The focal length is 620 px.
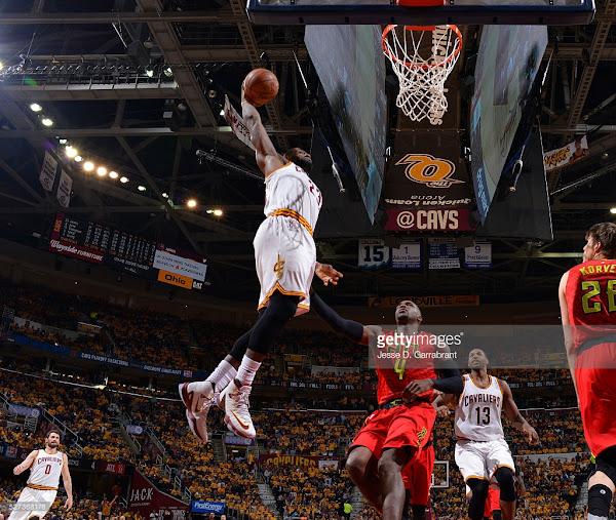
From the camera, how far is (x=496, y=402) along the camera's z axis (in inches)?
288

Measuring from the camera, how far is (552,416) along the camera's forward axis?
29188mm

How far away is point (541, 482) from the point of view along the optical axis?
24.2 m

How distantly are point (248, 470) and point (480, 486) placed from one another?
71.2 ft

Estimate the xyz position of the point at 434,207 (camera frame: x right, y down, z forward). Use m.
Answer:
(2.74, -1.13, 13.39)

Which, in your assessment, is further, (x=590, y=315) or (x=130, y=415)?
(x=130, y=415)

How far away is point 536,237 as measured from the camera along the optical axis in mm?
12445

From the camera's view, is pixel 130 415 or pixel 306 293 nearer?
pixel 306 293

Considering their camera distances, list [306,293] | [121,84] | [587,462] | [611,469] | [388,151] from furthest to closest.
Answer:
[587,462] > [121,84] > [388,151] > [306,293] > [611,469]

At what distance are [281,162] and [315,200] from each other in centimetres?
39

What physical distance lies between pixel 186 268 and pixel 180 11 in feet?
47.6

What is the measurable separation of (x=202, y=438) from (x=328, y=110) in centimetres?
966

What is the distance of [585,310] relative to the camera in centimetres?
367

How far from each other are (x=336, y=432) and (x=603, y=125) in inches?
757

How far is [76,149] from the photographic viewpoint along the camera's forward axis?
70.7 ft

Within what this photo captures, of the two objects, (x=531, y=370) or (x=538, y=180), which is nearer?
(x=538, y=180)

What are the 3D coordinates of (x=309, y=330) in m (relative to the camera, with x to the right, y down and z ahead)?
(0.09, 4.31, 37.69)

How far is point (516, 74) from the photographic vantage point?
11.0 m

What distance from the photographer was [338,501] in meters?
24.5

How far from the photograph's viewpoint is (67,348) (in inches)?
1102

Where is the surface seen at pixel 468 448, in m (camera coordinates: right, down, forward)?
(1.86, 2.19, 7.18)

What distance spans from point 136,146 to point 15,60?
18.4 ft

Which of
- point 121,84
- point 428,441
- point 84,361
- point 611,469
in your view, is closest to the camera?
point 611,469
